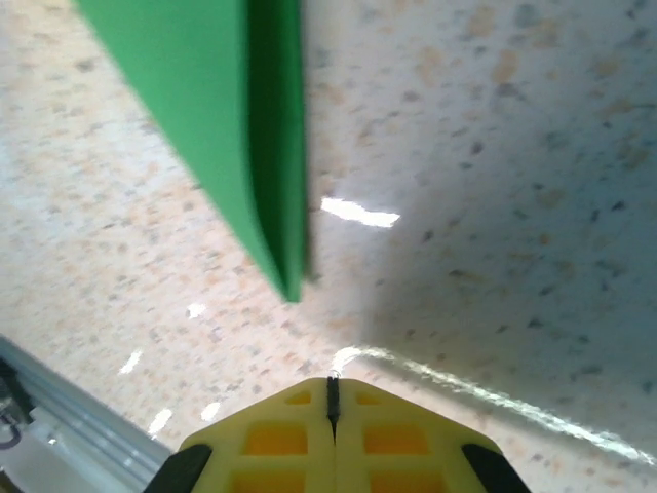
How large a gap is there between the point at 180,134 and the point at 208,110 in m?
0.012

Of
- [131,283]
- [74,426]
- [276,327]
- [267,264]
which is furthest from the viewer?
[74,426]

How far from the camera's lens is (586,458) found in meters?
0.081

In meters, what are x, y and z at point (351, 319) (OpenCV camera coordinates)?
(0.005, 0.017, 0.097)

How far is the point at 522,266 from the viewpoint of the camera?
70 mm

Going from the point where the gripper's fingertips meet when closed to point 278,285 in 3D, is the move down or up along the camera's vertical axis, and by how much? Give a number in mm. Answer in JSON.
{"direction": "up", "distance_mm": 26}

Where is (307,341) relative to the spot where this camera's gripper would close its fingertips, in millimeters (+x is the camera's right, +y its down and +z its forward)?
(-8, -10, 17)

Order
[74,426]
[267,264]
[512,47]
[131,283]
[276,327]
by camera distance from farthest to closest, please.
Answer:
1. [74,426]
2. [131,283]
3. [276,327]
4. [267,264]
5. [512,47]

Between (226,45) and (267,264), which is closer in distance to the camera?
(226,45)

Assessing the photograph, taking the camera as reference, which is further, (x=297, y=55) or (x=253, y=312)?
(x=253, y=312)

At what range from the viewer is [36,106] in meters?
0.125

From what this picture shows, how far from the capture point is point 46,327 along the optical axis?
224 mm

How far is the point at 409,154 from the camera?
7.1 cm

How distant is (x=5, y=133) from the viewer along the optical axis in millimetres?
143

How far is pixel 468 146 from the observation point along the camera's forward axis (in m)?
0.065

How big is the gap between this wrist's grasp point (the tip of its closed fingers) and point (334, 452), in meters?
0.033

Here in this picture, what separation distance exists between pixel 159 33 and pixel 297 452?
3.34 inches

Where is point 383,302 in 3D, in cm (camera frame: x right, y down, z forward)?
(1.2, 1.2, 9.0)

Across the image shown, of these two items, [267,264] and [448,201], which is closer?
[448,201]

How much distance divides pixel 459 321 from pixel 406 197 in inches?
1.11

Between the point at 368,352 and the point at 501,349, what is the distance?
32mm

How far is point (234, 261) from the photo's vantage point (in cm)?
11.0

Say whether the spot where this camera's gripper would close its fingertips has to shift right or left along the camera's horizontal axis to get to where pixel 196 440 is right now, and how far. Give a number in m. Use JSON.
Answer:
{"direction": "left", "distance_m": 0.023}

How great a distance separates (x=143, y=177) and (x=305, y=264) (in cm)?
5.5

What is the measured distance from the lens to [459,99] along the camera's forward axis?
0.205 ft

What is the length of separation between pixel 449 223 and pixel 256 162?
0.132 feet

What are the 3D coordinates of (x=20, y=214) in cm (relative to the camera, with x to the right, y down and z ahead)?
(-13.3, -1.6, 17.0)
